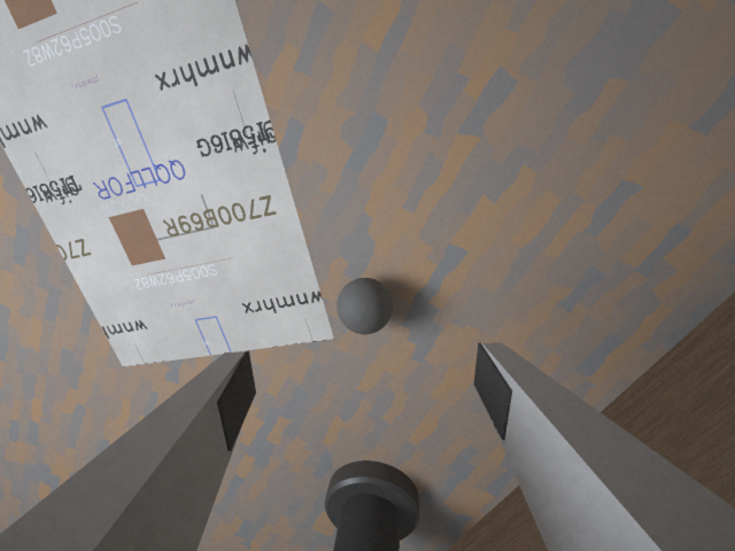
The ball at column 364, row 305 — depth? A rough figure will do.
About 21 cm.

Say how far the ball at column 364, row 305 is from the point at column 304, row 60. A rough figure will do.
About 16 cm.

What's the camera depth reading for the point at column 671, row 330? A rough figure will do.
About 23 cm.

Tell me the distance from the viewpoint to the point at column 210, row 68. A rough figure will do.
About 21 cm.

